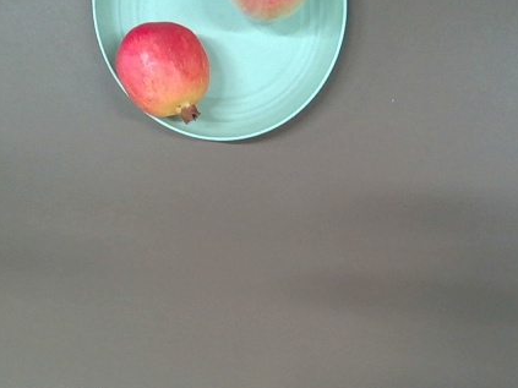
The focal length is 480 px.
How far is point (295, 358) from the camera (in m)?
0.536
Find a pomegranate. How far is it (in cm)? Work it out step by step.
Position in the image: (163, 67)
Edges: (153, 116), (172, 22)
Apparent span = sqrt((172 - 153)**2 + (116 - 22)**2) = 96 px
Actual span ~ 7.9 cm
Depth = focal length * actual span / apparent span = 480 * 7.9 / 96 = 39.5 cm
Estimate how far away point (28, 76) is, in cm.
47.0
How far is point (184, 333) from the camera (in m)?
0.536
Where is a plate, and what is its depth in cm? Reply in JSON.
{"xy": [272, 67], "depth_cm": 45.0}
